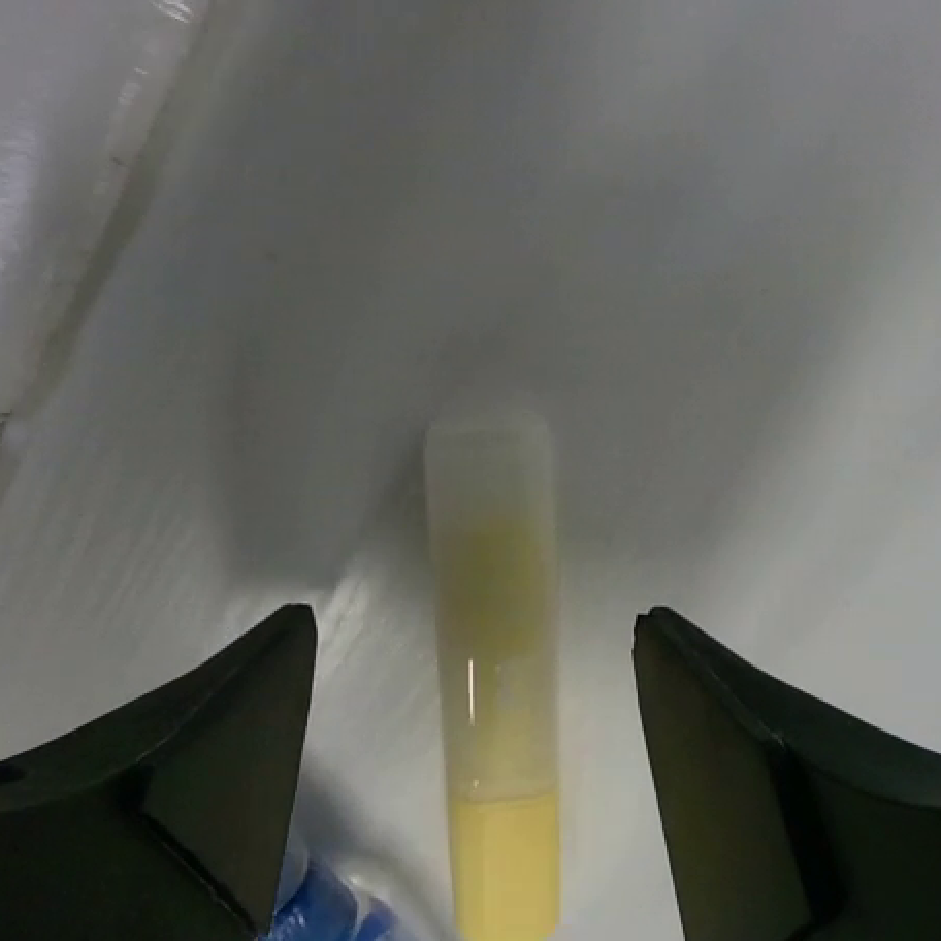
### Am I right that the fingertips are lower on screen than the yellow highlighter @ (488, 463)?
Yes.

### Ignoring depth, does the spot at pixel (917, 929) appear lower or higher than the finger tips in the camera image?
Lower.

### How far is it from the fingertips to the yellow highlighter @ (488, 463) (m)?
About 0.030 meters.

